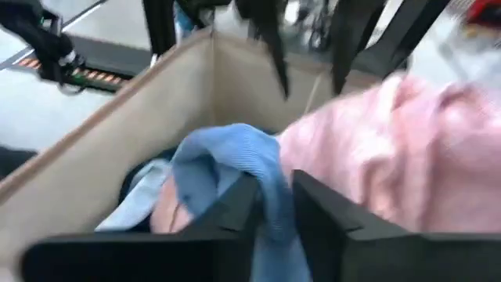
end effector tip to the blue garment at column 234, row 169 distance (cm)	1.8
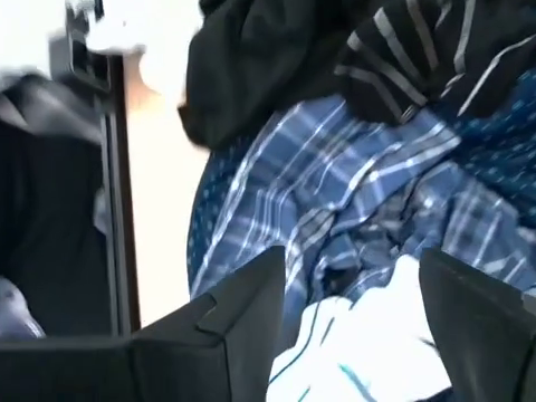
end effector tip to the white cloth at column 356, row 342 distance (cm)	13.7
